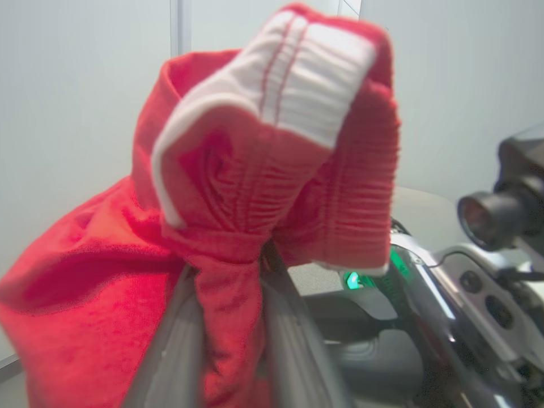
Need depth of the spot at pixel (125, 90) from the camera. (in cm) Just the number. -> 64.8
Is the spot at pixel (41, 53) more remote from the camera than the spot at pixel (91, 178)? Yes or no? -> No.
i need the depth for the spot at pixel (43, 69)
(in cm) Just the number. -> 48.6
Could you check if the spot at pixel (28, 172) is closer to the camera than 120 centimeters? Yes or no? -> Yes.
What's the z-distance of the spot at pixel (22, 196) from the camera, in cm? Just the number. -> 51.2
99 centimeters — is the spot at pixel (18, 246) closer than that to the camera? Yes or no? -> Yes.
